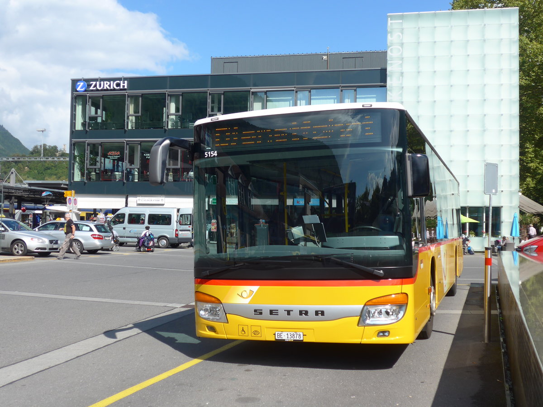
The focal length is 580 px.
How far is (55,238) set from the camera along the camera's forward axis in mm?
22922

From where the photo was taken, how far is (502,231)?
130 feet

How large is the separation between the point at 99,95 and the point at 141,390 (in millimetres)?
44750

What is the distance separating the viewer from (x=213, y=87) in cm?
4444

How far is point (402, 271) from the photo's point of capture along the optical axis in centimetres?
566

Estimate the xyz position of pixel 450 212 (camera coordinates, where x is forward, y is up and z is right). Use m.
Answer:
(11.78, -0.18, 3.65)

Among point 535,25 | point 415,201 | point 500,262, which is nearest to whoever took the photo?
point 415,201

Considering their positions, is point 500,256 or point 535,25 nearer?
point 500,256

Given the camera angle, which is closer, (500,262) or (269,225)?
(269,225)

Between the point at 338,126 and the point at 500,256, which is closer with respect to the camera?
the point at 338,126

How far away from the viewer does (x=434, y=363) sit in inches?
251

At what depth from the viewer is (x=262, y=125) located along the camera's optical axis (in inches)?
249

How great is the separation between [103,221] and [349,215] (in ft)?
120

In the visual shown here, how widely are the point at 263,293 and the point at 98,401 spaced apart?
1.88 m

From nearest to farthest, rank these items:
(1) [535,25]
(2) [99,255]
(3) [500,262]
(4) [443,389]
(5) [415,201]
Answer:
(4) [443,389], (5) [415,201], (3) [500,262], (2) [99,255], (1) [535,25]

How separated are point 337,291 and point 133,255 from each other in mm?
20919

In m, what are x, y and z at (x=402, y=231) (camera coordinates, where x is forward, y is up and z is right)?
(5.78, -0.28, 1.31)

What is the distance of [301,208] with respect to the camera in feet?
19.9

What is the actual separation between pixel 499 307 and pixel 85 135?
41585 mm

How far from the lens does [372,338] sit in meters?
5.64

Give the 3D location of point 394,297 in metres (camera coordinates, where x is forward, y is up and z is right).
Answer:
(5.62, -0.92, 1.20)

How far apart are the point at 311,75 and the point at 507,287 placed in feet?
124

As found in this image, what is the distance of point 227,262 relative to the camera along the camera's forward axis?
6148mm
